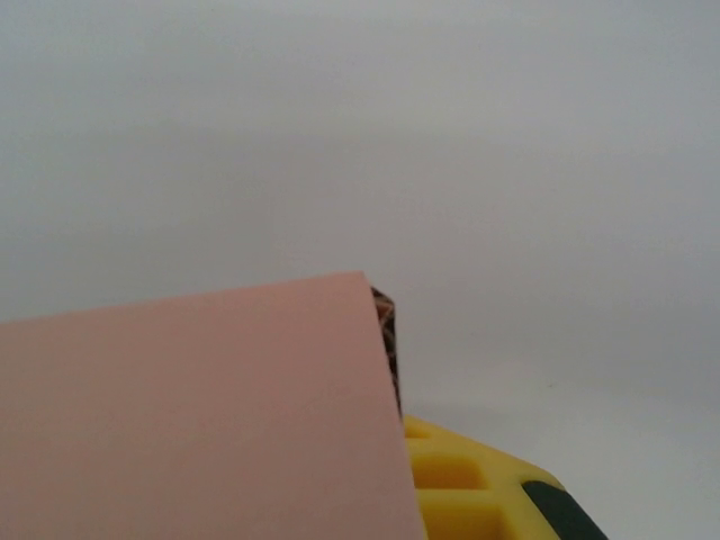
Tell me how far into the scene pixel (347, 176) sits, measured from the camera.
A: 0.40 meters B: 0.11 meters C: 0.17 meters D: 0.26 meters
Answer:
D
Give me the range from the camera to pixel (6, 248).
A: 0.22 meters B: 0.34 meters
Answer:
A
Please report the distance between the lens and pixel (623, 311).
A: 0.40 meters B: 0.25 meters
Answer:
B
